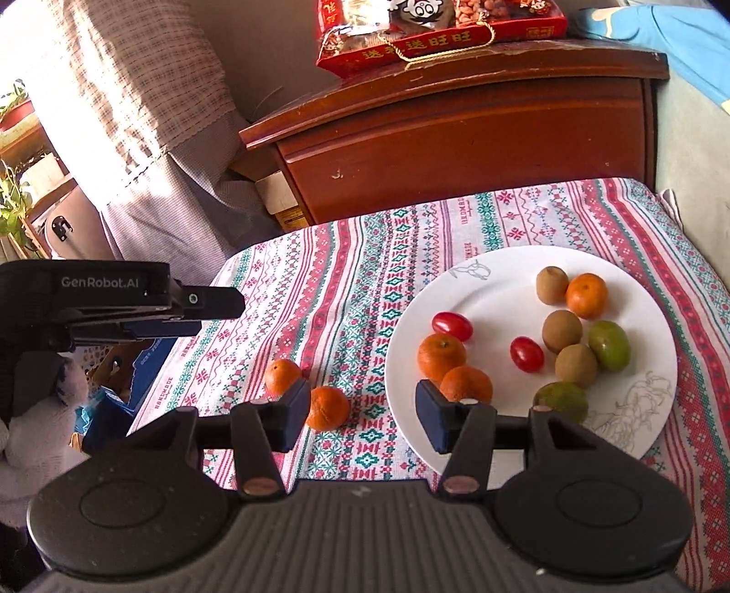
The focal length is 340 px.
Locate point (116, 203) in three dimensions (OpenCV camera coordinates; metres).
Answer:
(-0.463, -0.197, 0.500)

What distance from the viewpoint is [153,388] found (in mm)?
324

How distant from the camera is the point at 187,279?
0.61 m

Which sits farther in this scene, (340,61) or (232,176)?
(232,176)

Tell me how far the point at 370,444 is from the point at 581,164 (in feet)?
1.14

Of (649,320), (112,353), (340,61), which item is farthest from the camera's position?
(112,353)

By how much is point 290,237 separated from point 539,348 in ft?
1.05

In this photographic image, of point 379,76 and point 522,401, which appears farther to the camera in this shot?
point 379,76

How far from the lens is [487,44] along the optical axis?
0.32 meters

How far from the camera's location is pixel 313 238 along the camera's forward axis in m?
0.40

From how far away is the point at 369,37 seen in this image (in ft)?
1.33

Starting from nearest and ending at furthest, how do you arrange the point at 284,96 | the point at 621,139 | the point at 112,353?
the point at 621,139 < the point at 112,353 < the point at 284,96

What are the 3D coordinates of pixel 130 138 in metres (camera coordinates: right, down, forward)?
(-0.394, -0.288, 0.429)

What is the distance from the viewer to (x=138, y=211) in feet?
1.69

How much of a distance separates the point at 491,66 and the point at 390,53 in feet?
0.88

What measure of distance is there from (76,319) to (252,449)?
0.354 ft

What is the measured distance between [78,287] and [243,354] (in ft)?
0.72

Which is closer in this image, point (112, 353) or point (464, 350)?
point (464, 350)

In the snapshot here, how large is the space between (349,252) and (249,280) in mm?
139

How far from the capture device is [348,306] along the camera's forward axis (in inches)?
12.16

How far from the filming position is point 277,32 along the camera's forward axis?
565 mm

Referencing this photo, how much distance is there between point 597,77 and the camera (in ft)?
0.69

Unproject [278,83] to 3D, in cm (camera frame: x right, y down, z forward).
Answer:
(-19.6, -53.5, 66.7)
